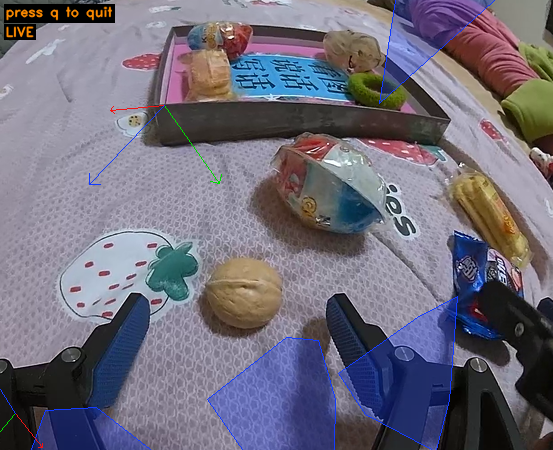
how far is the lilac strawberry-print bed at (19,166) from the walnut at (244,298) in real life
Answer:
About 8.3 inches apart.
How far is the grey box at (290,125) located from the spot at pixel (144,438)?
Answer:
roughly 9.2 inches
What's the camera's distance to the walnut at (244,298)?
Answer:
About 4.6 inches.
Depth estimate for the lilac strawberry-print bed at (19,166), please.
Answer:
Roughly 5.9 inches.
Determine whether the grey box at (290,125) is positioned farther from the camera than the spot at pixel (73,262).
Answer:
Yes
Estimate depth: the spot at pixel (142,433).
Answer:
Roughly 3.3 inches.
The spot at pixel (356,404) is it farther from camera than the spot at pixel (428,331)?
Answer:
No
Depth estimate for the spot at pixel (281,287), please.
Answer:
Depth: 5.1 inches.
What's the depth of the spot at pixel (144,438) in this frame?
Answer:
It's about 3.3 inches away.
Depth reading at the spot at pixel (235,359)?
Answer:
Around 4.6 inches.
